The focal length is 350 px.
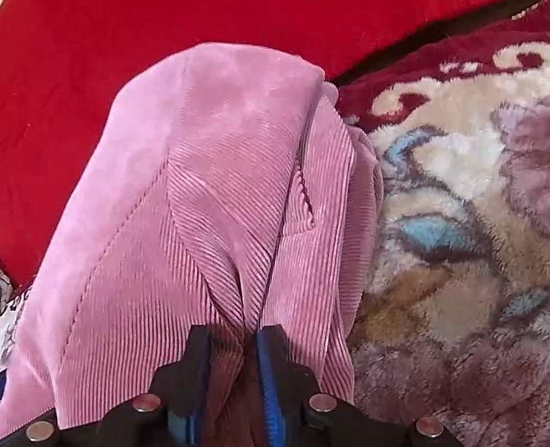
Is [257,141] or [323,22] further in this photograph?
[323,22]

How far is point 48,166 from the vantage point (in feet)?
1.793

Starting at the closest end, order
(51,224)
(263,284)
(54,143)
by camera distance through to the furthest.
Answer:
(263,284), (54,143), (51,224)

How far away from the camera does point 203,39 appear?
0.368m

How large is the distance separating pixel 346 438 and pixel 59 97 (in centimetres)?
62.1

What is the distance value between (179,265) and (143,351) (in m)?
0.036

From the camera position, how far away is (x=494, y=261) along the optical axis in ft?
0.435

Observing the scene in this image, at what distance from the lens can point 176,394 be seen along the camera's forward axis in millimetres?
76

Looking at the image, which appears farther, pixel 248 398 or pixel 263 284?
pixel 263 284

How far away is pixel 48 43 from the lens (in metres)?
0.455

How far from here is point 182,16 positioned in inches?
14.46

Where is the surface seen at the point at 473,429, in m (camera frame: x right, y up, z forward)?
(0.075, -0.072, 0.096)

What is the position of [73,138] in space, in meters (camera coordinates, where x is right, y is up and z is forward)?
(-0.328, 0.146, 0.500)

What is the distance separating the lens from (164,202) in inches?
5.81

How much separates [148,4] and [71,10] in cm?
17.1

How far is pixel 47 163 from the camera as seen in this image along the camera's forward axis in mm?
547

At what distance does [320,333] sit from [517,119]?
17.0 cm

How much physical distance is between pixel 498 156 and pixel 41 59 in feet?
2.176

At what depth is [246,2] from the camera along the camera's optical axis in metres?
0.334

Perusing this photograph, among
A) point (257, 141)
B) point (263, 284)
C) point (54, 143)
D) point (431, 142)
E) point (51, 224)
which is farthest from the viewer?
point (51, 224)

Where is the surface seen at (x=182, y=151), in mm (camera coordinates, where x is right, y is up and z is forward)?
(-43, 35, 161)

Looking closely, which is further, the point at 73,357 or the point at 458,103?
the point at 458,103

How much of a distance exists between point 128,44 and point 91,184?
1.056ft
